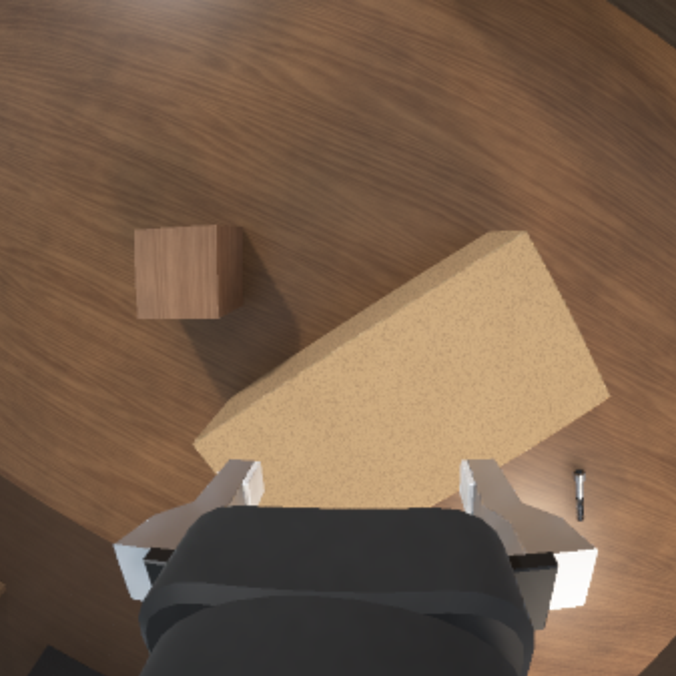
Query: Could you estimate how far the box @ (416, 388) is from the fingertips of the gripper?
[a] 162 mm
[b] 36 mm
[c] 77 mm
[d] 344 mm
Result: c
Query: The block @ (189, 271) on the left side of the tool?
[a] Yes
[b] No
Result: a
Query: to point at the bolt how must the gripper move in left right and up down
[a] right 148 mm and up 94 mm
[b] right 148 mm and down 94 mm
[c] left 148 mm and up 94 mm
[d] left 148 mm and down 94 mm
Result: b
Query: So is the spot at pixel (630, 153) left of the fingers, or right of them?
[a] left
[b] right
Result: b
